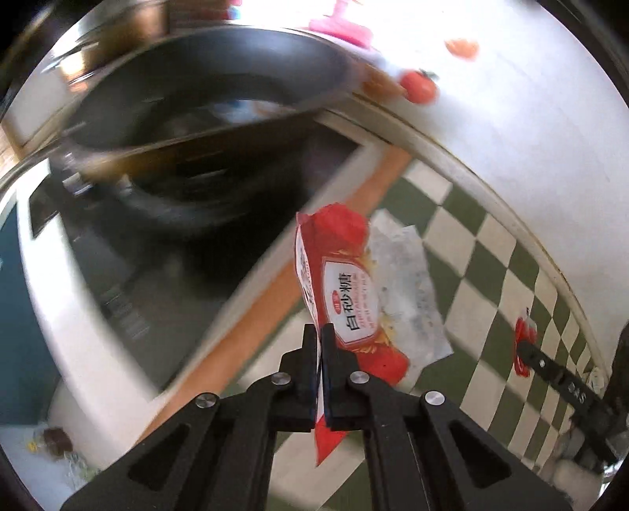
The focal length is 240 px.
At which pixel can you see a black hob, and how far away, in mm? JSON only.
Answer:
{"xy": [129, 275], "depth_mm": 211}

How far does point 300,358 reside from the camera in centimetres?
9.7

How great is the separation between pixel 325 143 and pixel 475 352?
35.6 cm

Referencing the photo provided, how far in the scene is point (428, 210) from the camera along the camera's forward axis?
0.307 meters

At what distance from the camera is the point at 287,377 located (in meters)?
0.081

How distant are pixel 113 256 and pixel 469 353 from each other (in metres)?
0.449

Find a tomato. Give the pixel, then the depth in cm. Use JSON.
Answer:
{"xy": [419, 87], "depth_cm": 24.0}

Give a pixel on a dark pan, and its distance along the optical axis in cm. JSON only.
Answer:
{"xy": [204, 90], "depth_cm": 25.7}

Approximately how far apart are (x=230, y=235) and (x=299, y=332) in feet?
0.414

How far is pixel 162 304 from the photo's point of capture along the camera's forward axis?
0.684 ft

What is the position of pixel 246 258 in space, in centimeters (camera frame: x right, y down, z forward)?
(-7.2, -1.0, 24.2)

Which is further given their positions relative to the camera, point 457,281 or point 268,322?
point 457,281

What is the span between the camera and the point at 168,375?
7.27 inches

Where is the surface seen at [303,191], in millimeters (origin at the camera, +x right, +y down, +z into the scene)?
(-15, -94, 284)

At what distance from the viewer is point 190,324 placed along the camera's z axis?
208mm

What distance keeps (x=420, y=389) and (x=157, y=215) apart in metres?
0.339

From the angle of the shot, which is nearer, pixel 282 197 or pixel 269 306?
pixel 269 306

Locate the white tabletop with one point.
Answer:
[530,130]

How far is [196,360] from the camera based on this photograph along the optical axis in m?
0.197

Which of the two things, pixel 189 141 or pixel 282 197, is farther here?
pixel 282 197

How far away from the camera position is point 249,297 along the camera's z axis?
0.227 meters
